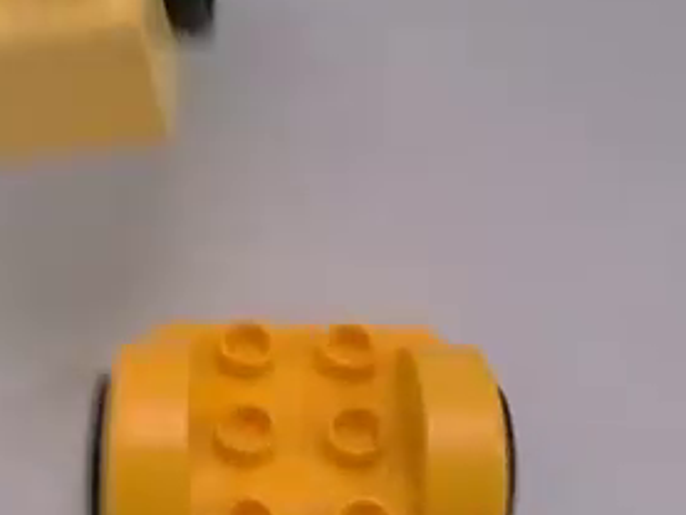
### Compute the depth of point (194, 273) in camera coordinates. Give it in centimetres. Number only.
19.4

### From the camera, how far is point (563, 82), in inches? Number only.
10.1

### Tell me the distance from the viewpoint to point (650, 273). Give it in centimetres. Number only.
20.9

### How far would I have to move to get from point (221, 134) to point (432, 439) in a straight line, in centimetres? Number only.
11.5

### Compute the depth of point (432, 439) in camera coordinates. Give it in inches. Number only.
5.3

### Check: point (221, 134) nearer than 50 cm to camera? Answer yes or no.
Yes.

